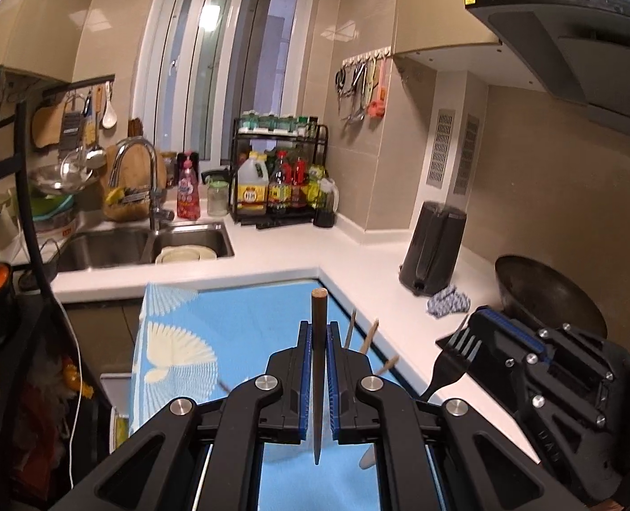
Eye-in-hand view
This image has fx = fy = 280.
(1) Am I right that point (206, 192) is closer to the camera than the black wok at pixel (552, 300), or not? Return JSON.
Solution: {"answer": false}
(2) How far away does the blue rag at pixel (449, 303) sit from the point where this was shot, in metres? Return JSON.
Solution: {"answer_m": 0.659}
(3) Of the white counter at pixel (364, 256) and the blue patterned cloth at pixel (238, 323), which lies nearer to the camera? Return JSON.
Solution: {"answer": "blue patterned cloth"}
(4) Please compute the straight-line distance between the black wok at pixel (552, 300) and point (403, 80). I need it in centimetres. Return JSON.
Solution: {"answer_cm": 83.0}
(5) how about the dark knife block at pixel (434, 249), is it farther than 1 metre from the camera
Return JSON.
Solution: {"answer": false}
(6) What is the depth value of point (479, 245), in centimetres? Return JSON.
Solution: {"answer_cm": 91.6}
